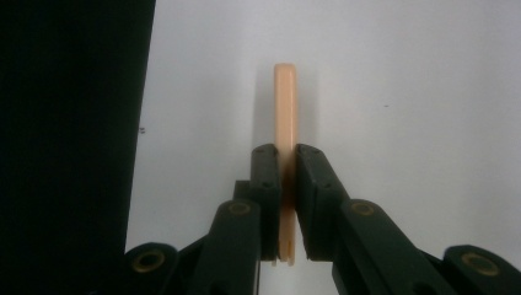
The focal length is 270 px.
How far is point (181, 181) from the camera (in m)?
0.130
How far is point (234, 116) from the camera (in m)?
0.131
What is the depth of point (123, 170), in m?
0.130
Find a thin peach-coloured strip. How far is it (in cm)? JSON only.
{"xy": [285, 103], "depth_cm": 8.9}
